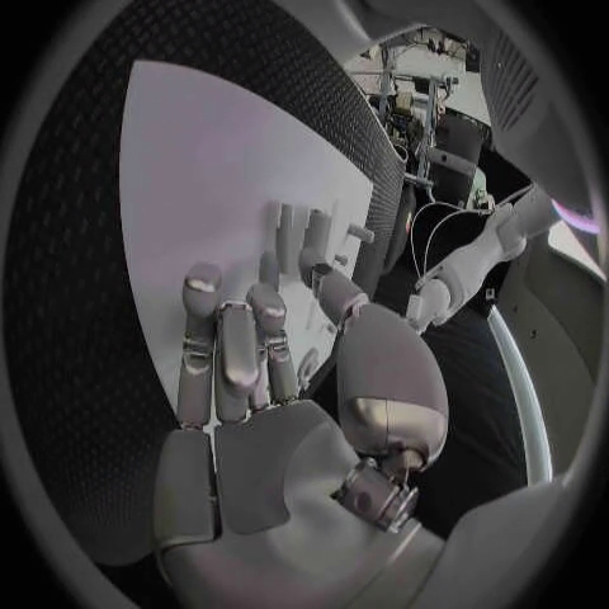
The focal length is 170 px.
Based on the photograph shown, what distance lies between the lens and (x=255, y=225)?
13.3 centimetres

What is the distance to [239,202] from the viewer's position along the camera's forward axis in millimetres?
114

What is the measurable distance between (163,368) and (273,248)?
0.129 metres

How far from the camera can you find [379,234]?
48.2cm

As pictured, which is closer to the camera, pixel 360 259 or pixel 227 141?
pixel 227 141

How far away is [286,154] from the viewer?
12.7 cm

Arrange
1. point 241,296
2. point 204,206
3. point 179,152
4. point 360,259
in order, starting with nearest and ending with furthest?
point 179,152 → point 204,206 → point 241,296 → point 360,259

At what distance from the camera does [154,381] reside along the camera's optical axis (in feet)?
0.339

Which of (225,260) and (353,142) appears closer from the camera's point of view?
(225,260)

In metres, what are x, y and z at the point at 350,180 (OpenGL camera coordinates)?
(0.077, 0.149, -0.226)

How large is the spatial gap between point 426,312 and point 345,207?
28.3 centimetres

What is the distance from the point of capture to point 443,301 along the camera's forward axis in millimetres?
311

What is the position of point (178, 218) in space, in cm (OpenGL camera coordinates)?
(-7.5, 4.2, -8.4)

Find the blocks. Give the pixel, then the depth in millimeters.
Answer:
(287, 241), 154 millimeters

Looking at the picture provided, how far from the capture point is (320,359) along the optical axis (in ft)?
1.360

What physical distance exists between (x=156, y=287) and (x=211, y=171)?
2.73 inches

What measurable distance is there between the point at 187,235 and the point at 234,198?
40 millimetres

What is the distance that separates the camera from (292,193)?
0.493 feet
